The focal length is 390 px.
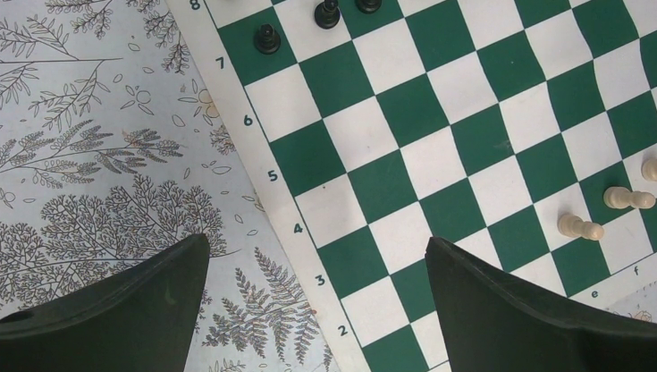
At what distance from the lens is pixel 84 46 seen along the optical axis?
223 mm

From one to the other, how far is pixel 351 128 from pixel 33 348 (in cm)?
20.7

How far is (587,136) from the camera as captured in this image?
0.874 feet

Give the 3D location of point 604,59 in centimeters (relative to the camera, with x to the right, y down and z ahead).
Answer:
(19.0, -8.7, 26.5)

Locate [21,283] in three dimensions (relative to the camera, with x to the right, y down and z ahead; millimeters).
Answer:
(-184, 58, 224)

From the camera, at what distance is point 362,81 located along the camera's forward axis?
244 mm

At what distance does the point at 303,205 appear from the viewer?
243mm

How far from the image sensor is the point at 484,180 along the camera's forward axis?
10.16 inches

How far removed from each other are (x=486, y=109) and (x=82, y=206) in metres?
0.261

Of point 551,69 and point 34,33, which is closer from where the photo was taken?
point 34,33

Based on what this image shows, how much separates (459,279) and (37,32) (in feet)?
0.849

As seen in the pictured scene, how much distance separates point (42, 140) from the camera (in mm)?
222

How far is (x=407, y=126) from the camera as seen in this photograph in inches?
9.80

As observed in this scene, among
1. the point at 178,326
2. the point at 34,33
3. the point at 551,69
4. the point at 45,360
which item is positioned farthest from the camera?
the point at 551,69

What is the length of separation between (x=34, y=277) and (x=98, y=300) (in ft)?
0.641

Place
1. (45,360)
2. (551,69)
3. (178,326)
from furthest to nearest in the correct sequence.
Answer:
(551,69) > (178,326) > (45,360)

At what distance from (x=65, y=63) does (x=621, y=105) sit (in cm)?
36.1

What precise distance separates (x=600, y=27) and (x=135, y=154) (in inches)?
12.43

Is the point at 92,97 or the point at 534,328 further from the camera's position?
the point at 92,97

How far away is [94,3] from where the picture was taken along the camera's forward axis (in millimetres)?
222

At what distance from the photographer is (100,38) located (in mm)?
223

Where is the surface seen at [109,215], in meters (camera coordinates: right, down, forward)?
(-0.132, 0.018, 0.229)
